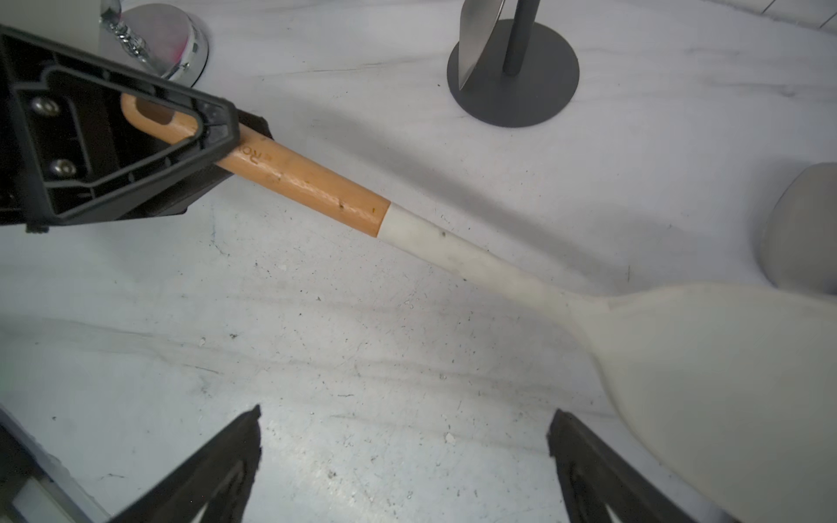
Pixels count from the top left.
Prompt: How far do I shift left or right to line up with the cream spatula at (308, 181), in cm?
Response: left by 4.3 centimeters

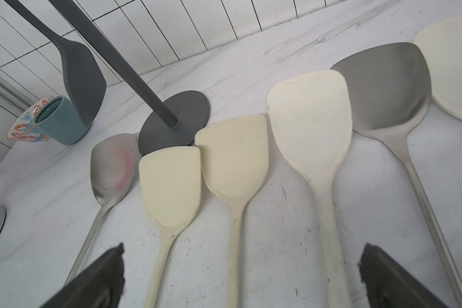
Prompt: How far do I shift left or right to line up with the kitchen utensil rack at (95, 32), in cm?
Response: left by 17.9 centimeters

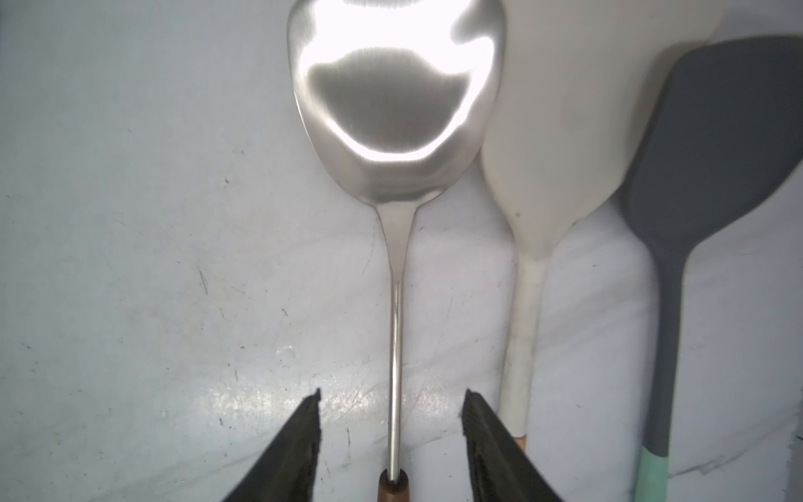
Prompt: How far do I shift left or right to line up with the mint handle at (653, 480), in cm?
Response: right by 16.1 centimeters

